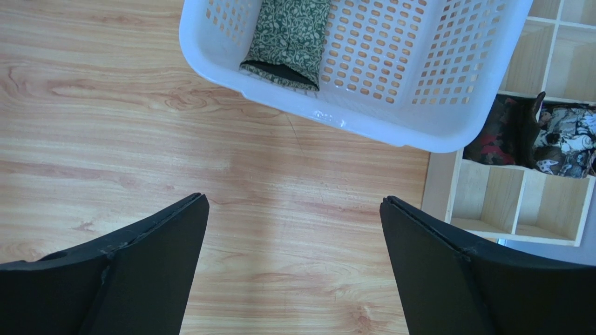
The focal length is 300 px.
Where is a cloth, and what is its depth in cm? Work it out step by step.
Position in the image: (284, 56)
Edge pixels: (254, 36), (323, 45)
Size in pixels = sqrt((323 - 254)^2 + (45 - 36)^2) = 70 px
Physical size ≈ 7.6 cm
Distance from the camera = focal length * physical size / size in pixels = 300 * 7.6 / 70 = 32.6 cm
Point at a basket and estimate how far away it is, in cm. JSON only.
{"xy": [416, 55], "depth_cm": 34.9}
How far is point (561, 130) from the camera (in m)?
0.296
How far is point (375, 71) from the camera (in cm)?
34.7
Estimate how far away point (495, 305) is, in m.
0.063
